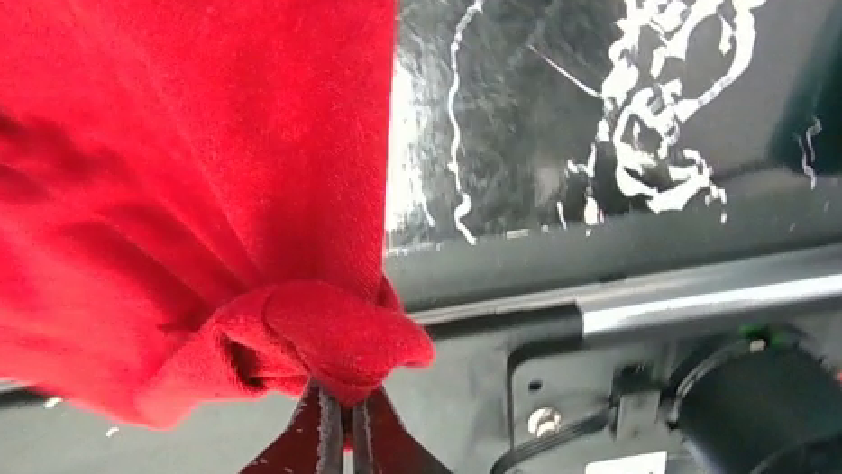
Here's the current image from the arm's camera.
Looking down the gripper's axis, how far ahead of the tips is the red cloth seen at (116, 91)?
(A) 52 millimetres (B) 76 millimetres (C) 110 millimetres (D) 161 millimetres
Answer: C
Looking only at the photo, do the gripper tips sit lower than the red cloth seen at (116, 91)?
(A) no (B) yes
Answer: B
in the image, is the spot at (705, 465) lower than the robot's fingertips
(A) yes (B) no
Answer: A
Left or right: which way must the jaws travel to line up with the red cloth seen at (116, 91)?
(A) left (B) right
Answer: A
